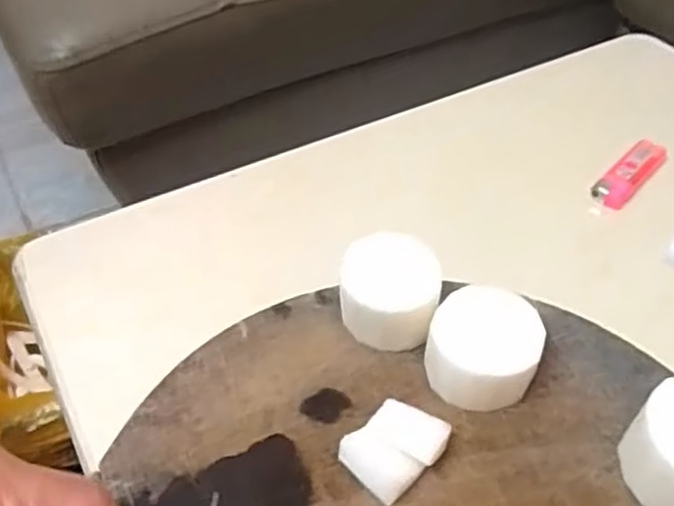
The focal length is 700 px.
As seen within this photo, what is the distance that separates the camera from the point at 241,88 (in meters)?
0.930

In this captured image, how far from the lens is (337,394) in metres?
0.344

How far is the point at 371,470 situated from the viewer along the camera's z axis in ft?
1.016

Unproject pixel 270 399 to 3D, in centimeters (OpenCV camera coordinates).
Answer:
(-3.3, 7.2, 34.1)

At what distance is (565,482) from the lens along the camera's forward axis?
1.043 ft

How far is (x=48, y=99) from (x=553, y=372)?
2.224 feet

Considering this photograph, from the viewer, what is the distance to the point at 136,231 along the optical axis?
47.8cm

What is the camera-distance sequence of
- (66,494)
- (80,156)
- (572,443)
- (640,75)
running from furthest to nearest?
(80,156) > (640,75) > (572,443) > (66,494)

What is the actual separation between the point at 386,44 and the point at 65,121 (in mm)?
479

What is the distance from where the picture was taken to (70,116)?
0.833 metres

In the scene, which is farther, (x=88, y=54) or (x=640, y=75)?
(x=88, y=54)

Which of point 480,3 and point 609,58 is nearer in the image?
point 609,58

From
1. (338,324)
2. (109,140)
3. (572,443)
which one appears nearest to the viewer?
(572,443)

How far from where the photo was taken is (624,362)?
36.2cm

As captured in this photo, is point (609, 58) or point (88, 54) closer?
point (609, 58)

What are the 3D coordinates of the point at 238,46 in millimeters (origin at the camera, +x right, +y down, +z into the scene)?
(-122, -255, 860)

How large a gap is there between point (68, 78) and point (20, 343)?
1.031 ft

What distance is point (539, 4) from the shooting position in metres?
1.133

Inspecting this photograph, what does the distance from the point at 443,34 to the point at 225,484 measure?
0.931 metres

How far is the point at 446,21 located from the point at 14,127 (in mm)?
858

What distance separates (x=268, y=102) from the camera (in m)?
1.033

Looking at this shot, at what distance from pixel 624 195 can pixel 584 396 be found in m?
0.209

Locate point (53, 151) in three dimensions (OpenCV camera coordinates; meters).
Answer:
(-0.532, -0.189, 1.287)
